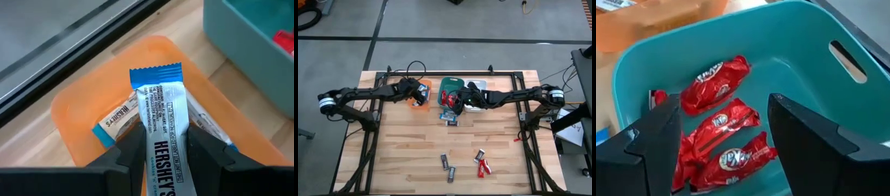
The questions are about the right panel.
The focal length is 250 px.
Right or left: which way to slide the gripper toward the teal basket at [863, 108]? right
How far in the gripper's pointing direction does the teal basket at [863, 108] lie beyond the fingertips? 3.7 in
